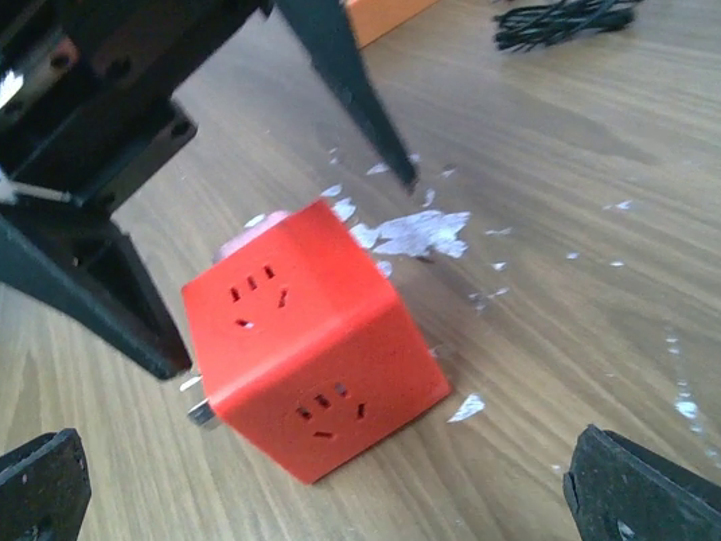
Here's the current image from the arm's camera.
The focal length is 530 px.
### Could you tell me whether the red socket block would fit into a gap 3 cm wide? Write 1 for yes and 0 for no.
0

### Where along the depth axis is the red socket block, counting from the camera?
14.1 cm

